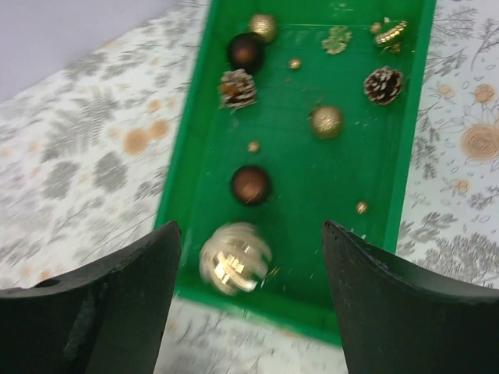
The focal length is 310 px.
The answer for where the dark brown bauble at pixel (250, 185) is vertically in the image relative to the gold glitter bauble at pixel (326, 118) is down.
If the pinecone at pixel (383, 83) were picked up and set down at the dark brown bauble at pixel (250, 185), it would have traveled across the image to the left.
Vertical direction of the pinecone from the dark brown bauble at pixel (250, 185) in the frame: up
from the camera's view, the gold glitter bauble at pixel (326, 118) is, relative to the dark brown bauble at pixel (250, 185), on the right.
